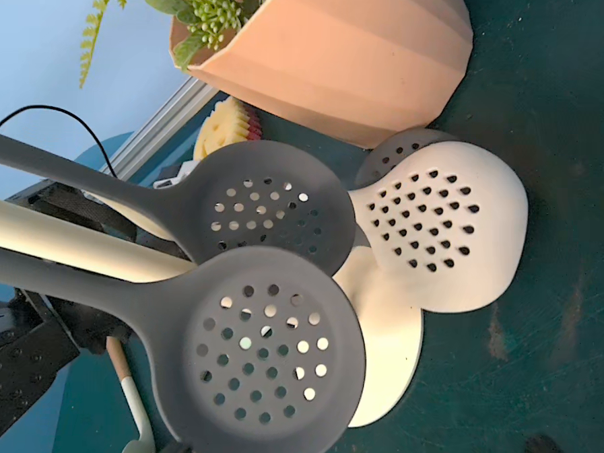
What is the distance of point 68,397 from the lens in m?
0.812

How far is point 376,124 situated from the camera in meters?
0.356

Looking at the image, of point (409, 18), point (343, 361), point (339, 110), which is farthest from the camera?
point (339, 110)

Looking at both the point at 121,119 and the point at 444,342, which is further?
the point at 121,119

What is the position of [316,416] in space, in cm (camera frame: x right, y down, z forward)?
(0.8, 8.4, 21.9)

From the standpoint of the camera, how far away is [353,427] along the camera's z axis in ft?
1.148

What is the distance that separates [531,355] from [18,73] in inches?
27.00

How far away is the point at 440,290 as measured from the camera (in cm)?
26.9

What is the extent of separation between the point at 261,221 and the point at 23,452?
2.479 feet

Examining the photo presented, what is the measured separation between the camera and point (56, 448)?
2.557 ft

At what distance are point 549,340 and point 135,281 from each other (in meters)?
0.234

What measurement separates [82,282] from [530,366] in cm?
24.6

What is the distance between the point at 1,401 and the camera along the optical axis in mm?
354

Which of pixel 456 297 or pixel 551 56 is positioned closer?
pixel 456 297

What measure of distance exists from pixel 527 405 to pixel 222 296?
0.187 m

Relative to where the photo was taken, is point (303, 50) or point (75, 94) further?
point (75, 94)

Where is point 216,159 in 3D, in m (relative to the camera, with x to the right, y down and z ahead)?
(-0.048, -0.037, 0.268)

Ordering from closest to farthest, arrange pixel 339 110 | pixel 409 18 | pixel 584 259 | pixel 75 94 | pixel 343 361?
pixel 343 361
pixel 584 259
pixel 409 18
pixel 339 110
pixel 75 94

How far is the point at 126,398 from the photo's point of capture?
0.650 metres

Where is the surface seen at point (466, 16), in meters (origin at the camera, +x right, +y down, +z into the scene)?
(0.136, -0.161, 0.355)

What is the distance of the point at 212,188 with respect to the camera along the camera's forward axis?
265mm

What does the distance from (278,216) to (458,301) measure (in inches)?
4.63

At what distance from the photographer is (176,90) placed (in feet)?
2.160
